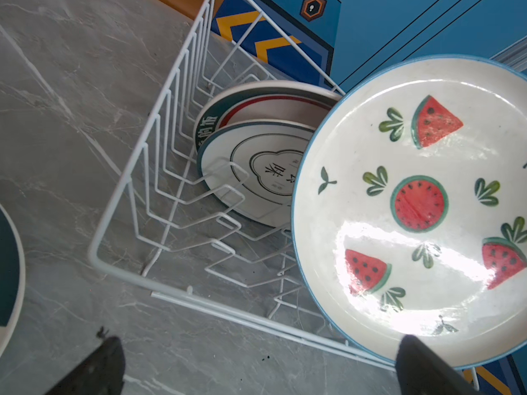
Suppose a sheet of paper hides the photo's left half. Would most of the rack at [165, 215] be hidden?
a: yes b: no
a
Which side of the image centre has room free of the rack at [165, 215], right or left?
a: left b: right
b
